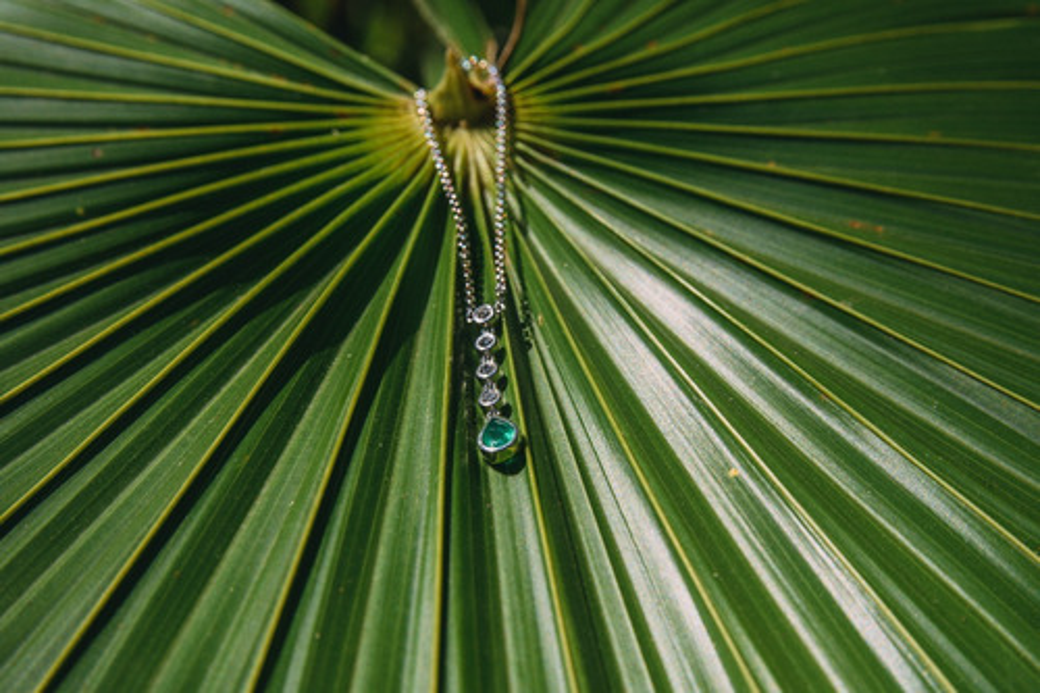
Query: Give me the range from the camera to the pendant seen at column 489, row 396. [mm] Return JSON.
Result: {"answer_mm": 220}
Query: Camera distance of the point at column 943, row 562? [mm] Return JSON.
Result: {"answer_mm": 198}
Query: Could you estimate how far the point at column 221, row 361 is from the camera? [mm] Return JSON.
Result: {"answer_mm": 224}
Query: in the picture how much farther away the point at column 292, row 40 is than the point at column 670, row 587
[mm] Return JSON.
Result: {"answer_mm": 80}
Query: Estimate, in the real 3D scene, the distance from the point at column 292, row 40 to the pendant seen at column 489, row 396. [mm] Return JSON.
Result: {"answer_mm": 163}
